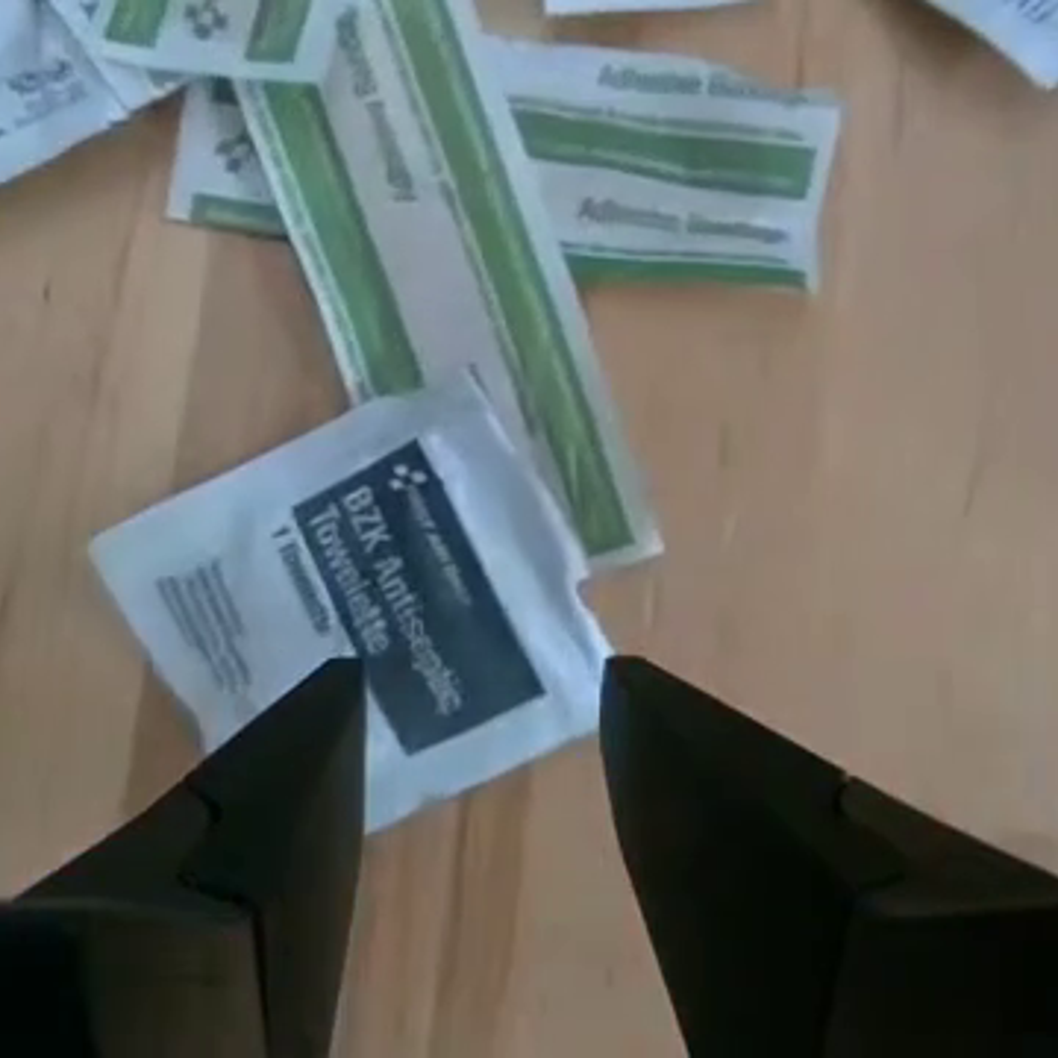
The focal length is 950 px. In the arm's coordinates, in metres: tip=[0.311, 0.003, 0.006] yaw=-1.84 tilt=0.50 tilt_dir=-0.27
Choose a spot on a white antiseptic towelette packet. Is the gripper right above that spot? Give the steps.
White antiseptic towelette packet: pixel (357, 598)
Going straight down, the gripper lands at: (481, 686)
Error right in the image ≈ -0.017 m
Error up in the image ≈ 0.012 m
Image right, in the arm's axes = (cos(yaw), sin(yaw)) = (cos(-1.84), sin(-1.84)) = (-0.266, -0.964)
Image up, in the arm's axes = (-sin(yaw), cos(yaw)) = (0.964, -0.266)
Move = error right × image right + error up × image up = -0.017 × (-0.266, -0.964) + 0.012 × (0.964, -0.266) = (0.016, 0.013) m
Goal = tip + move = (0.311, 0.003) + (0.016, 0.013) = (0.327, 0.016) m
Length of the move = √(0.016² + 0.013²) = 0.021 m
Lined up (within 0.02 m)? 0.021 ≥ 0.02, so no
